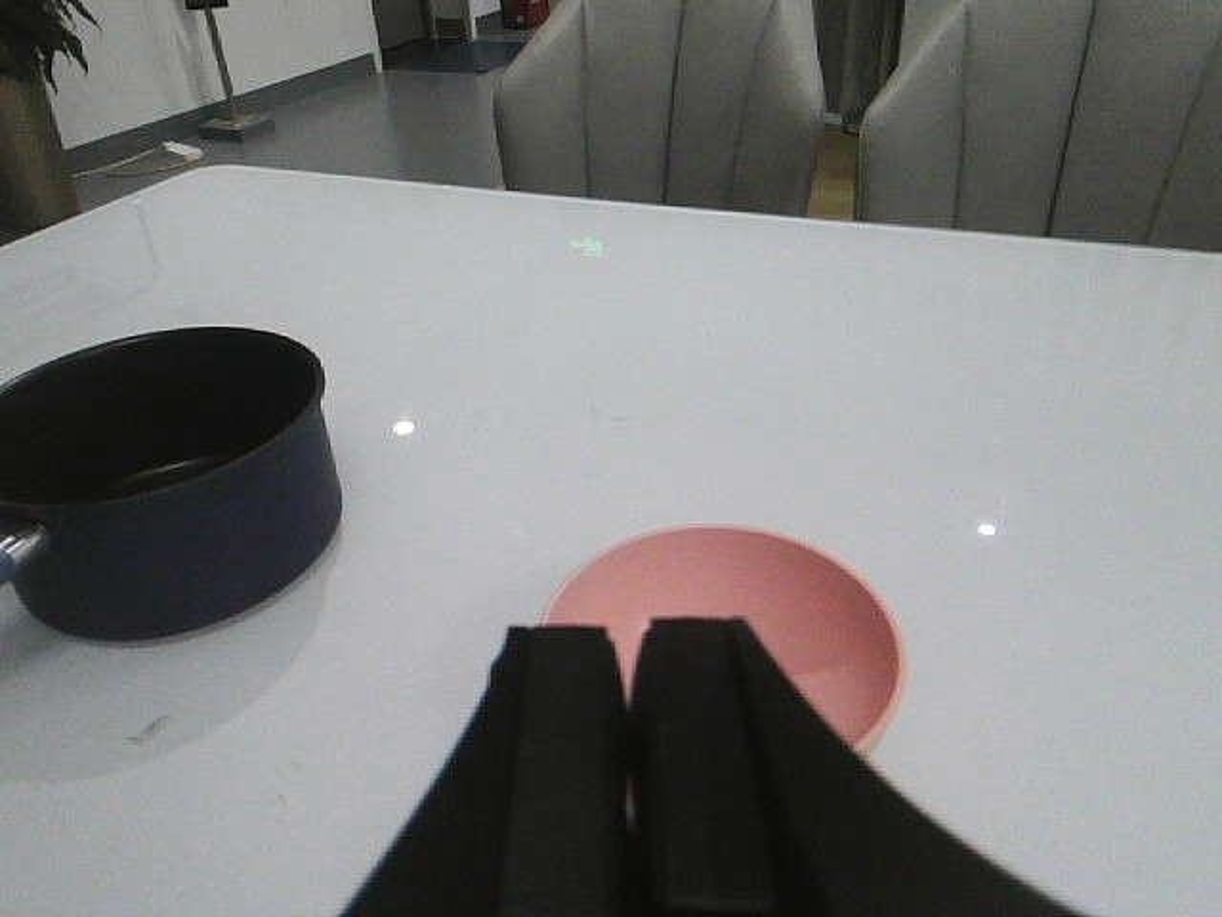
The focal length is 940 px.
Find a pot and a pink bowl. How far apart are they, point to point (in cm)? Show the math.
Pot: at (176, 488), depth ≈ 39.6 cm
Pink bowl: at (821, 621), depth ≈ 38.8 cm
Offset in the image plane ≈ 27.4 cm
Depth offset = 39.6 - 38.8 = 0.8 cm
Total distance = sqrt(offset in the image plane^2 + depth offset^2) = sqrt(27.4^2 + 0.8^2) = 27.4 cm
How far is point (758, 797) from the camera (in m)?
0.089
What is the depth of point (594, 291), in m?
0.767
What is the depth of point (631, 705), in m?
0.104
